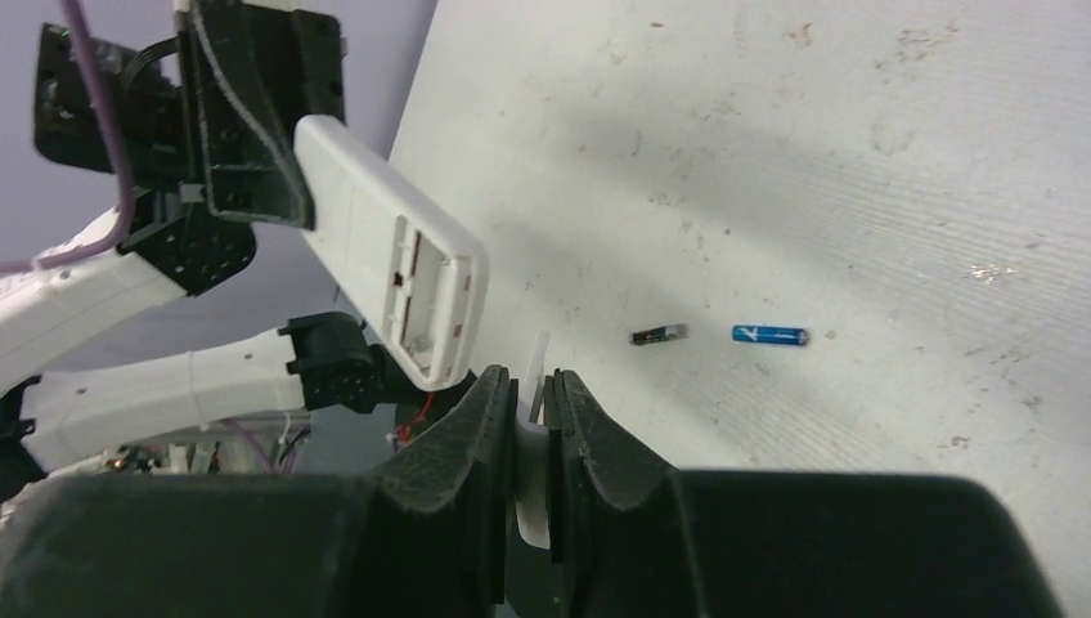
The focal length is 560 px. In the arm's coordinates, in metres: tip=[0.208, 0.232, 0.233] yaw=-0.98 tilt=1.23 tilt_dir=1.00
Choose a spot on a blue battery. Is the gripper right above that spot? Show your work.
Blue battery: pixel (779, 335)
Where the gripper would land: (852, 392)
Offset right in the picture: about -0.035 m
Offset up in the picture: about 0.033 m
Picture right, in the arm's axes = (cos(yaw), sin(yaw)) = (cos(-0.98), sin(-0.98)) = (0.557, -0.830)
Picture up, in the arm's axes = (-sin(yaw), cos(yaw)) = (0.830, 0.557)
Move = offset right * picture right + offset up * picture up = -0.035 * (0.557, -0.830) + 0.033 * (0.830, 0.557) = (0.008, 0.047) m
Goal = tip + move = (0.208, 0.232) + (0.008, 0.047) = (0.216, 0.279) m
Length of the move = sqrt(0.008^2 + 0.047^2) = 0.048 m
Lined up (within 0.02 m)? 0.048 >= 0.02, so no
